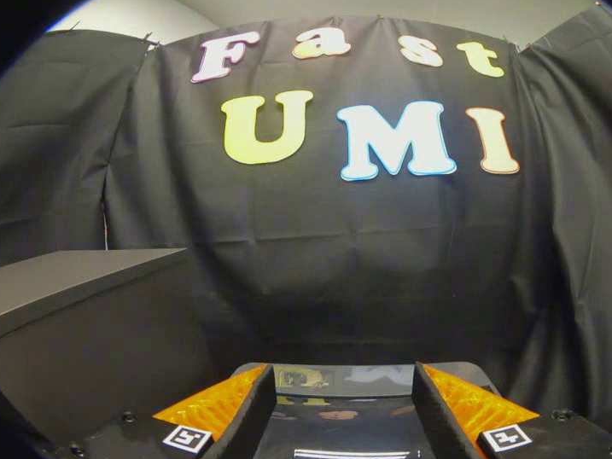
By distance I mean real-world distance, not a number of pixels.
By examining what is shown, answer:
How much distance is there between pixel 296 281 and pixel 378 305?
0.17m

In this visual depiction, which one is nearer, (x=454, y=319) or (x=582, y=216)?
(x=582, y=216)

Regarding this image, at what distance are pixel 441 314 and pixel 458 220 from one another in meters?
0.23

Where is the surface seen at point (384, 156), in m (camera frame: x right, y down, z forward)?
(0.149, -0.169, 0.522)

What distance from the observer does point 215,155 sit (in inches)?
21.76

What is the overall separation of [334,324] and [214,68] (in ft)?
2.44

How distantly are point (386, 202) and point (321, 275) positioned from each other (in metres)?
0.20

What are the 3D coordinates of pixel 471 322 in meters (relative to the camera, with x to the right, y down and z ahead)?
(0.357, 0.227, 0.500)

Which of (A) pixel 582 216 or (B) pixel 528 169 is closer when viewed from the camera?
(A) pixel 582 216

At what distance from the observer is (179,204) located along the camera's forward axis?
55.7 centimetres

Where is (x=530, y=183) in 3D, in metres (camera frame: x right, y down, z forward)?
(0.473, -0.133, 0.455)

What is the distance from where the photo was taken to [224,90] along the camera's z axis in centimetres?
55.6

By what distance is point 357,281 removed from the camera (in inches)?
20.73

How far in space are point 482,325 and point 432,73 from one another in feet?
2.27

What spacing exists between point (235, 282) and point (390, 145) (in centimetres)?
44.8

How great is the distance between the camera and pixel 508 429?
49 millimetres

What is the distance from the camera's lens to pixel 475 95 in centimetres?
50.3

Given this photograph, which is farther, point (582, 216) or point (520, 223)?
point (520, 223)

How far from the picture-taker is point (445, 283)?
508mm

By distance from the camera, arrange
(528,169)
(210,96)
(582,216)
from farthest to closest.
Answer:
(210,96) → (528,169) → (582,216)

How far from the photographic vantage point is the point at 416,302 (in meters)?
0.52

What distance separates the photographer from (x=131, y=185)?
55.1cm

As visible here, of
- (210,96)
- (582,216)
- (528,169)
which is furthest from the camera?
(210,96)
